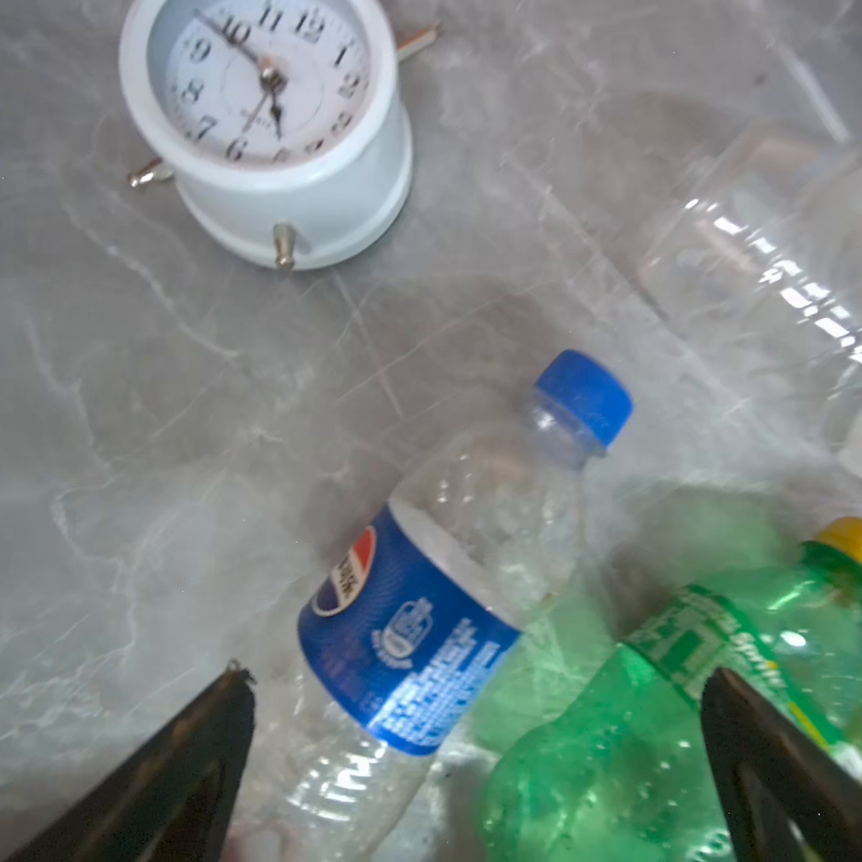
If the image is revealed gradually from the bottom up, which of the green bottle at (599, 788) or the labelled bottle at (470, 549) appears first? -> the green bottle
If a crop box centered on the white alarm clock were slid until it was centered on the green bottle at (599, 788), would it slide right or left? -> right
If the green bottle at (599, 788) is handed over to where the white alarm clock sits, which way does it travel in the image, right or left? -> left
